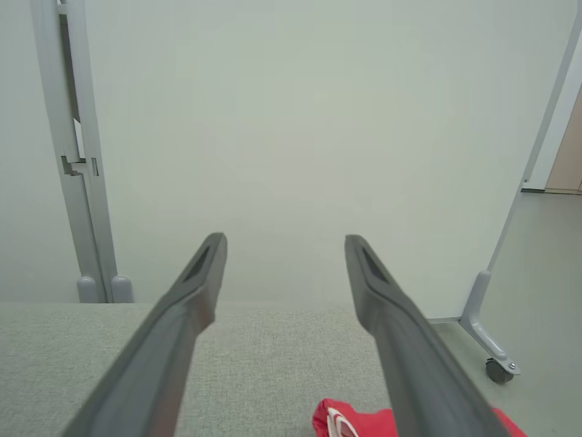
Pixel <43, 149> or pixel <195, 303>: which one is farther away from the camera? Answer in JSON.
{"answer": "pixel <43, 149>"}
the depth at pixel <208, 301>? (in cm) Roughly is fine. Answer in JSON.
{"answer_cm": 8}
Let me know the depth of pixel <231, 178>. (in cm) Roughly is fine. Answer in JSON.
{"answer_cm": 62}
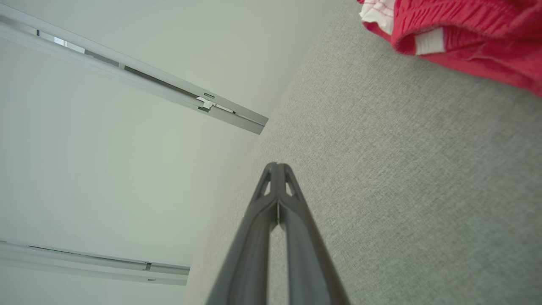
Pixel <490, 280> or pixel <70, 165>: which one is farther away from the camera? Answer in JSON.
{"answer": "pixel <70, 165>"}
the depth at pixel <63, 114>? (in cm) Roughly is fine. Answer in JSON.
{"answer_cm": 52}
Let me know the depth of pixel <463, 164>. (in cm) Roughly is fine. Answer in JSON.
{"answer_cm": 12}
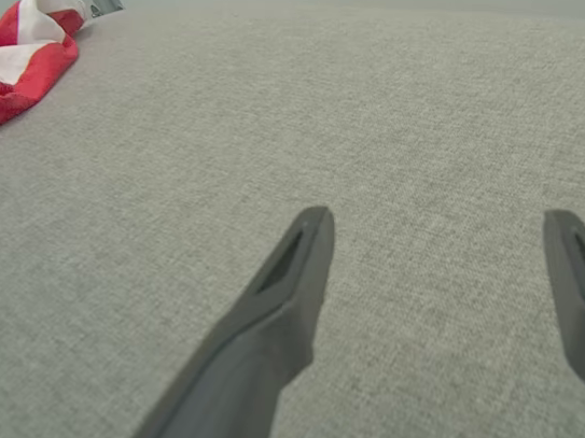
Pixel <502, 182> or pixel <432, 327>: which one is farther away from the camera? Answer in JSON.
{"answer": "pixel <502, 182>"}
the depth at pixel <506, 130>? (in cm) Roughly is fine. Answer in JSON.
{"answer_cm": 19}
Let me know the depth of pixel <275, 84>. (in cm) Roughly is fine. Answer in JSON.
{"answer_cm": 28}
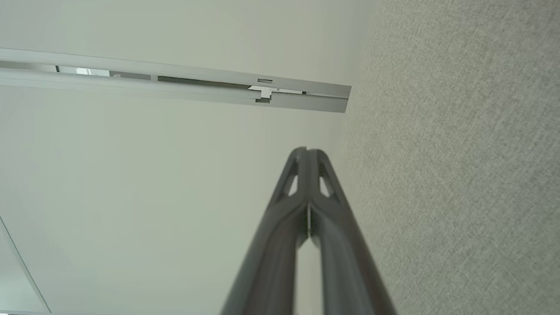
The counter at pixel <520, 158> or pixel <190, 12>: which one is farther away from the camera? Answer in JSON.
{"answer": "pixel <190, 12>"}
the depth at pixel <536, 152>? (in cm) Roughly is fine. Answer in JSON.
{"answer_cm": 14}
Let me know the depth of pixel <117, 81>. (in cm) Roughly is fine. Answer in JSON.
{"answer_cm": 58}
